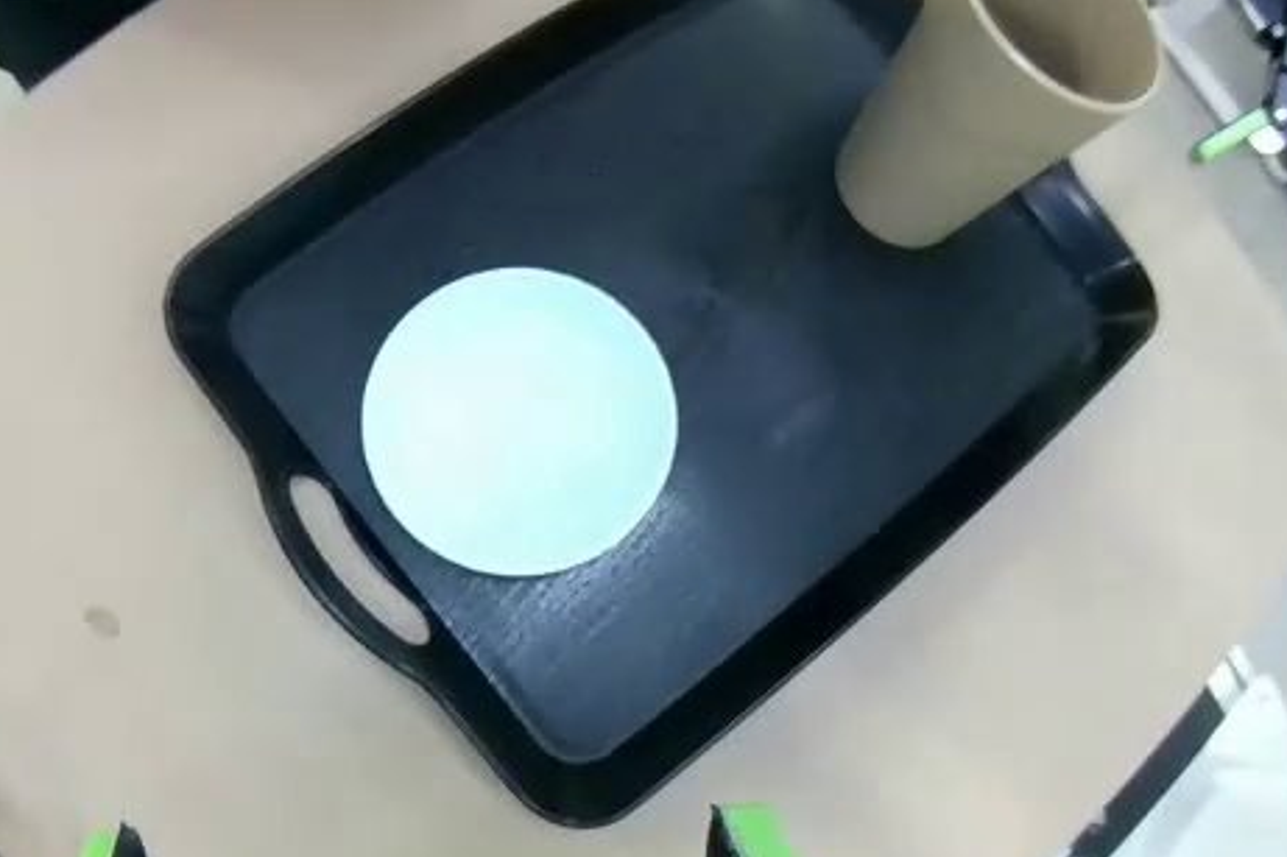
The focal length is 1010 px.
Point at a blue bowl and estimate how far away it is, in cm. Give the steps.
Location: (517, 417)
Endpoints: (361, 422), (677, 422)
Size in the image = 677 − 361 = 316 px
Real size ≈ 11.5 cm
Depth = focal length × real size / size in the image = 1010 × 11.5 / 316 = 36.8 cm
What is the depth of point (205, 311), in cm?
41.0
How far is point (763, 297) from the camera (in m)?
0.430
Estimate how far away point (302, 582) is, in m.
0.376
